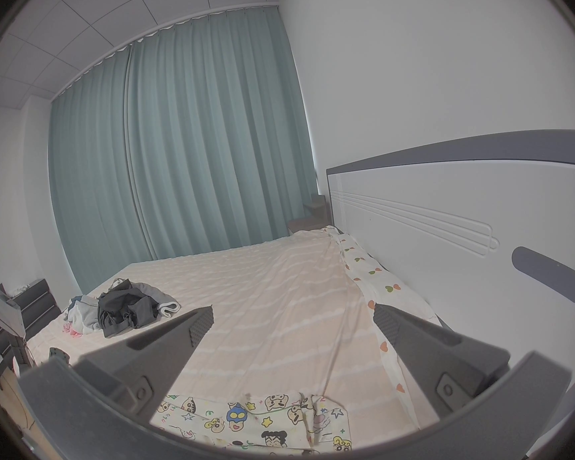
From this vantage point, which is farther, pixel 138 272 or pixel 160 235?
pixel 160 235

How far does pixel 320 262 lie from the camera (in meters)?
0.663

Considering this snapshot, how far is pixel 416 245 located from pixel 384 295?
172 millimetres

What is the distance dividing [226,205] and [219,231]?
25.0 centimetres

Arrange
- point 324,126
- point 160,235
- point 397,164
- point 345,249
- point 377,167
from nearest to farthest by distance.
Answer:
point 397,164
point 377,167
point 345,249
point 324,126
point 160,235

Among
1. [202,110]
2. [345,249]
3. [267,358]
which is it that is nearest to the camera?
[267,358]

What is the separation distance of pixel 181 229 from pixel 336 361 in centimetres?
163.6

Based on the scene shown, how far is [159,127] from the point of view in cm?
120.0

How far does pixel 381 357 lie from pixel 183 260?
1392 mm

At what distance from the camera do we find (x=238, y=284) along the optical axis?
0.791m

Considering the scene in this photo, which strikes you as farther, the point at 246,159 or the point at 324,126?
the point at 246,159

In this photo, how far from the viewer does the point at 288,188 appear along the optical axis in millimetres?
1617

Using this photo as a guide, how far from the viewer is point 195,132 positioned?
1.276 meters

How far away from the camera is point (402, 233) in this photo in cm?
48.3

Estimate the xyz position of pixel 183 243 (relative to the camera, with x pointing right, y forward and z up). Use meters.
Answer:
(-1.012, 1.526, -0.135)

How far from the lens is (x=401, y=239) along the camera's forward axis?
0.491 m

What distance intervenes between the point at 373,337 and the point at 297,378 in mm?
192

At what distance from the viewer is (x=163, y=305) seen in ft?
2.049

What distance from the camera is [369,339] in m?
0.334

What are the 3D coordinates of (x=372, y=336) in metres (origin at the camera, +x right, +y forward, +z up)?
(0.195, 0.338, -0.245)

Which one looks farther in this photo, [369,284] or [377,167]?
[377,167]

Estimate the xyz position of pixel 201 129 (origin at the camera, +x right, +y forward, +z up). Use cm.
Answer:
(-75.7, 128.3, 87.1)

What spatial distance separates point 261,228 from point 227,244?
0.355 m
